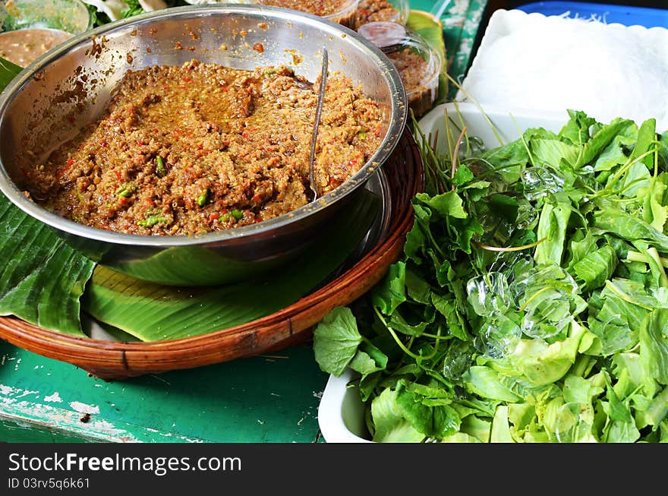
From the lens, point (335, 78) is about 85.4 cm away.
The real-world distance between the banana leaf located at (228, 298) and the chili paste in bowl located at (205, 151) is approximately 12.5 cm.
In the real scene, the white styrofoam box located at (509, 129) and the plastic container with sauce located at (409, 61) are separated by 14.0 cm, point to point.
